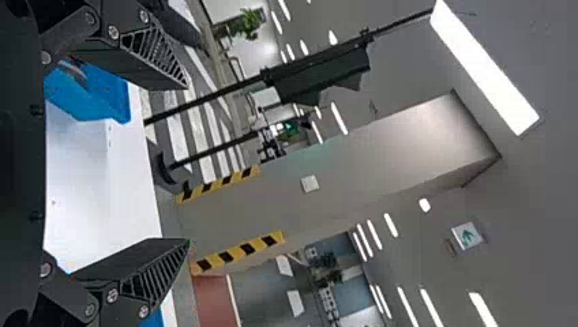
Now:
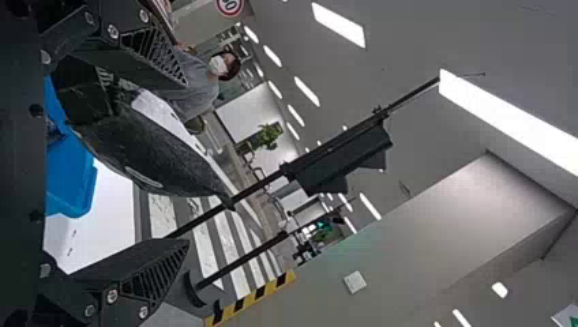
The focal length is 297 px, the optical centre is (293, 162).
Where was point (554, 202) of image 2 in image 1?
[487, 146]
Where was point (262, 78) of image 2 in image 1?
out of view
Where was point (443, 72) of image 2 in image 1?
[439, 4]
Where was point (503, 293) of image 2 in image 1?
[426, 208]
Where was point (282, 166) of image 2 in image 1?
[263, 72]
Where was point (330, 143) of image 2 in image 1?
[312, 57]
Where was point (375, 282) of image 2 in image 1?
[327, 186]
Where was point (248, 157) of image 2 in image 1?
[225, 43]
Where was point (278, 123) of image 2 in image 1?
[262, 9]
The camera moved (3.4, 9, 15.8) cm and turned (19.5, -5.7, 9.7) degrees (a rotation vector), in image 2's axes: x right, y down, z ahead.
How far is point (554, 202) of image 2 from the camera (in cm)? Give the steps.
In image 1: (487, 146)
Lens distortion: small
Without the rotation = (487, 146) rotated by (-19.5, 5.7, -9.7) degrees = (540, 212)
Shift in x = 540 − 554 = -14 px
Pixels from centre = 540 − 293 = 247 px
Depth = (focal length × move right − pixels from centre × move ahead) / shift = (297 × 3.4 − 247 × 15.8) / (-14) = (1009.8 − 3902.6) / (-14) = -2892.8 / (-14) = 206.6 cm
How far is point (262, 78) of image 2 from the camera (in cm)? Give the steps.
In image 1: out of view, so can't triangulate
Depth by eye ≈ 858.5 cm
